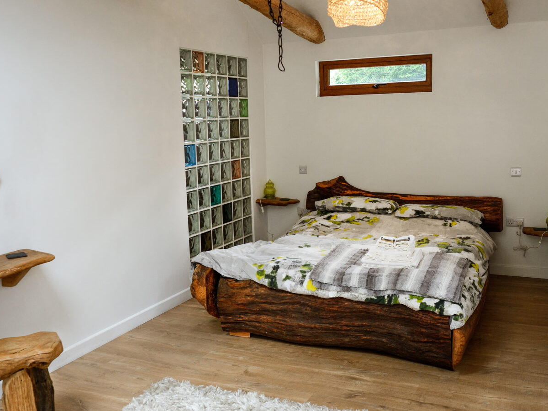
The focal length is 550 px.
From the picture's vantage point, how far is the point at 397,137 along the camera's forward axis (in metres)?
5.24

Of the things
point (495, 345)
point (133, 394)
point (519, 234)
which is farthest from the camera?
point (519, 234)

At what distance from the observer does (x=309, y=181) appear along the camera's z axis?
5691mm

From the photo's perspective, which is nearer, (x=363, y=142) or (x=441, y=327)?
(x=441, y=327)

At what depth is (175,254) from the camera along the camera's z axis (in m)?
4.35

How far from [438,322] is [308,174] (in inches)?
114

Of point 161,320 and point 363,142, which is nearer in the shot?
point 161,320

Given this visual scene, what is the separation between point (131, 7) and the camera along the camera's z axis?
3770mm

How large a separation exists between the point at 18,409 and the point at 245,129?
3.45 meters

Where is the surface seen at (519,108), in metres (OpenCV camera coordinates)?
(2.10, -0.84, 4.78)

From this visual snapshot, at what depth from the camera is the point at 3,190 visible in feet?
9.50

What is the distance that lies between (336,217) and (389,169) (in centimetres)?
80

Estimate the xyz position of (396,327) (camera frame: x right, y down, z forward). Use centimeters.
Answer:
(70, 69, 315)

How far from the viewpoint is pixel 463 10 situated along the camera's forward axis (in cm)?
466

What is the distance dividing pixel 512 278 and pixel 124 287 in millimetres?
3339

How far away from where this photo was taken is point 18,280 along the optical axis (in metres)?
2.89

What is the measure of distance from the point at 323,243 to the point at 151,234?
1.29m

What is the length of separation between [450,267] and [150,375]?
6.14 ft

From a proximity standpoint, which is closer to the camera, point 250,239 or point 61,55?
point 61,55

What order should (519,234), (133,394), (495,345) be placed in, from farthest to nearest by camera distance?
(519,234) > (495,345) > (133,394)

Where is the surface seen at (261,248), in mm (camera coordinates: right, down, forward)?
(-91, 307, 3894)

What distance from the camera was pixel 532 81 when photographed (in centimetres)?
471

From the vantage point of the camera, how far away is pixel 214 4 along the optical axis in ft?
15.4
